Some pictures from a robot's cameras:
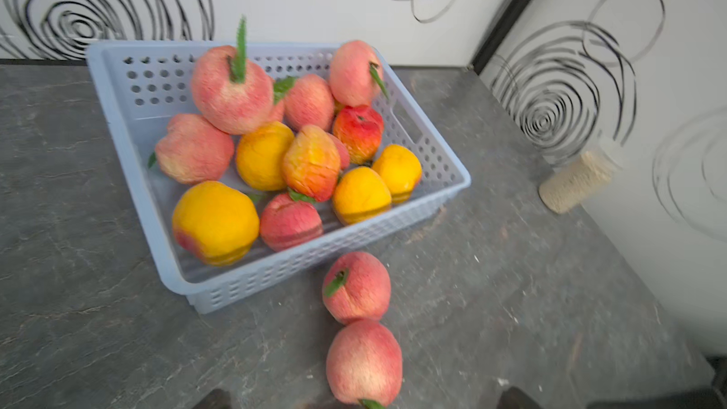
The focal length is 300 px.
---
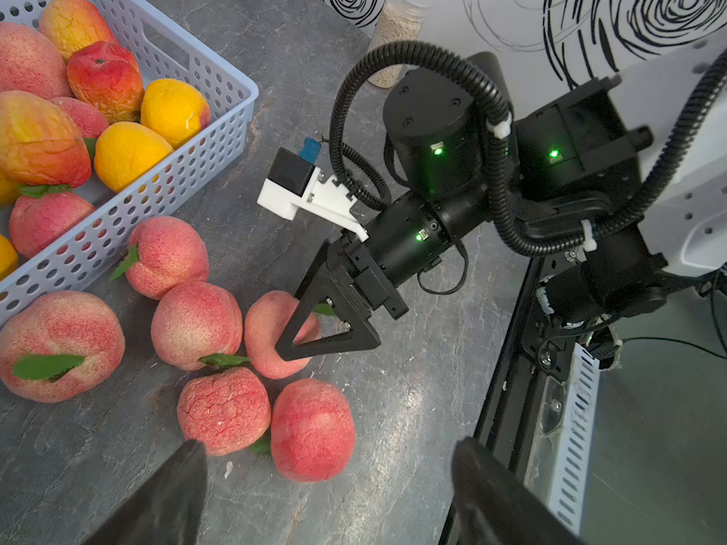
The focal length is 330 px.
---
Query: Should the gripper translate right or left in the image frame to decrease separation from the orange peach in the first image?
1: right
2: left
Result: 2
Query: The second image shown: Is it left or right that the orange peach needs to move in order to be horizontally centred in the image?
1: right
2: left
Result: 1
